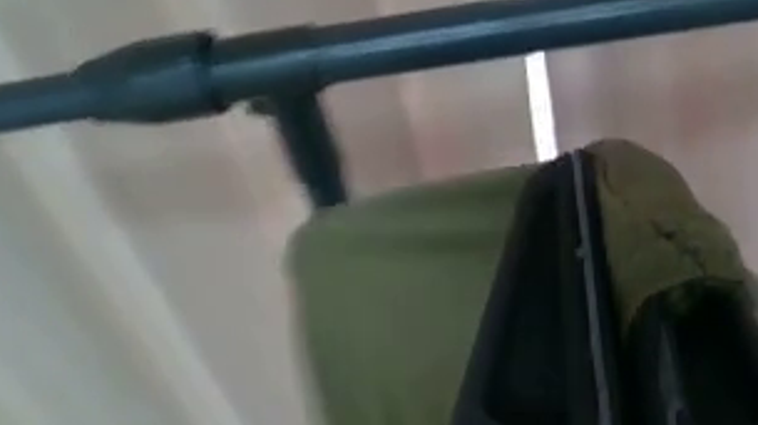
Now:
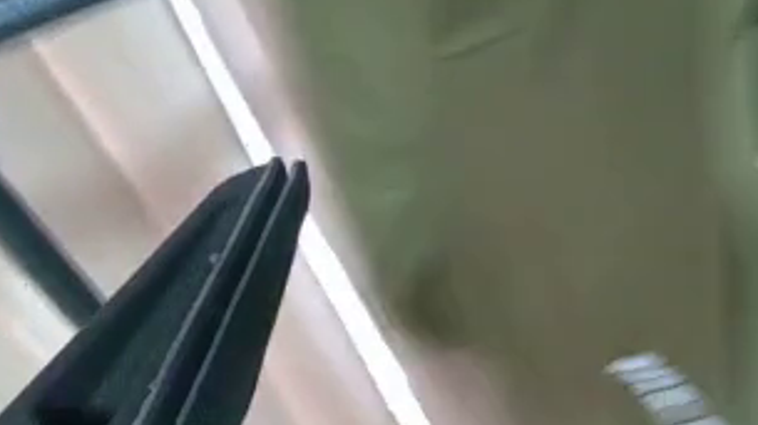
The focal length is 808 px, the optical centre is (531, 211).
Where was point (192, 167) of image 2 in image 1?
[477, 150]
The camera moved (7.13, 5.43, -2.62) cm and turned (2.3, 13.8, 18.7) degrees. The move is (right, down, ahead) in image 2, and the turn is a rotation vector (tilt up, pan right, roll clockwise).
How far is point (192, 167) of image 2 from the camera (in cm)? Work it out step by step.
Match in image 1: (477, 150)
Lens distortion: small
Without the rotation = (477, 150) rotated by (-2.3, -13.8, -18.7) degrees = (266, 234)
Parallax in x = 266 - 192 = 74 px
Pixels from centre = 266 - 531 = -265 px
Depth = (focal length · move right - pixels from centre · move ahead) / parallax = (808 · 7.13 - (-265) · (-2.62)) / 74 = (5761.04 - 694.3) / 74 = 5066.74 / 74 = 68.5 cm
